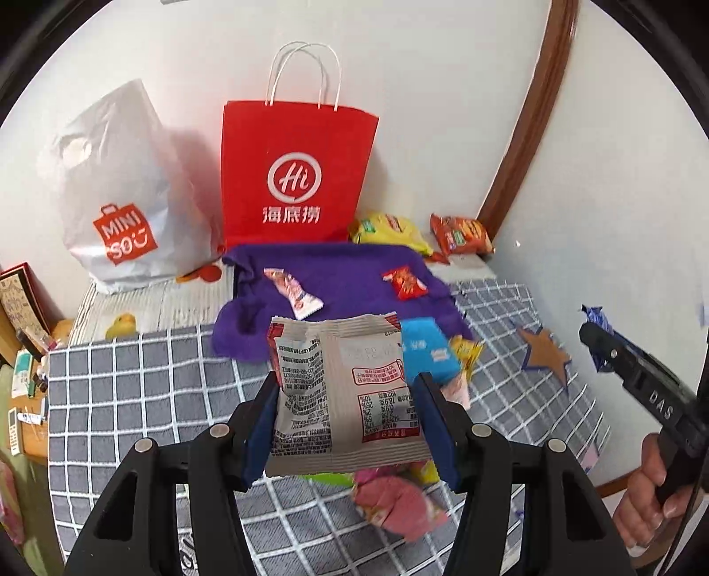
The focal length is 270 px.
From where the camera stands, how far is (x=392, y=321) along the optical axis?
0.126 meters

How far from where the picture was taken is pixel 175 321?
0.328m

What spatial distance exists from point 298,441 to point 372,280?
1.311ft

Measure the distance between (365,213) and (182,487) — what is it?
583 millimetres

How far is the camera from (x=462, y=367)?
0.335 metres

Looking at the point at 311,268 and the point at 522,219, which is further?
the point at 522,219

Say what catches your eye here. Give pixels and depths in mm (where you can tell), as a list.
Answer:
- grey-white snack packet [344,395]: 102 mm
- pink packet [395,505]: 190 mm
- checked cloth [146,399]: 239 mm
- white Miniso plastic bag [124,195]
- purple towel [346,275]: 471 mm
- pink-white candy packet [293,293]: 382 mm

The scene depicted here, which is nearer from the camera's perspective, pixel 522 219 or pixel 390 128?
pixel 390 128

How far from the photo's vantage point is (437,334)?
0.333 metres

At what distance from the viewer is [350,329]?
120 mm

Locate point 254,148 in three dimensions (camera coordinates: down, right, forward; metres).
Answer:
(-0.224, -0.134, 0.321)

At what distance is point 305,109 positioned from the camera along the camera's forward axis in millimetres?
302

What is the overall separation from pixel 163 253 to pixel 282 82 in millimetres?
334

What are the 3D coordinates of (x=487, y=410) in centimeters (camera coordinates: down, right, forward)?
(14.4, 19.2, 32.8)

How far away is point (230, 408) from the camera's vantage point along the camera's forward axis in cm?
26.7

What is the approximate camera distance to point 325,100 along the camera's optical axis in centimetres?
37.6

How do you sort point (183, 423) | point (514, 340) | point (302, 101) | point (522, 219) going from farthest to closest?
point (522, 219) > point (514, 340) > point (302, 101) > point (183, 423)

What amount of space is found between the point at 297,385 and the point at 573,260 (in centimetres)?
70.2
